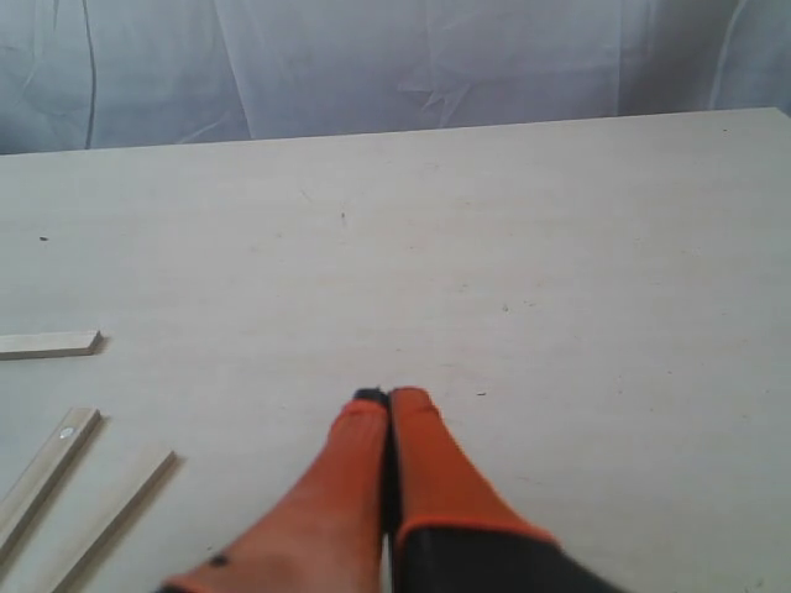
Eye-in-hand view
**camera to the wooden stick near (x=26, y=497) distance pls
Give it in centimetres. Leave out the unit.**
32.0

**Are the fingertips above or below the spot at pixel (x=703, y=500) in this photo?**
above

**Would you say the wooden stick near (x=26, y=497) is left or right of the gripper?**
left

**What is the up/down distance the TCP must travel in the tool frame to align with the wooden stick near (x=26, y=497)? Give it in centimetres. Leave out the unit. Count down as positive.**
15.0

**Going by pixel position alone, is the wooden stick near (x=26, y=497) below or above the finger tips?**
below

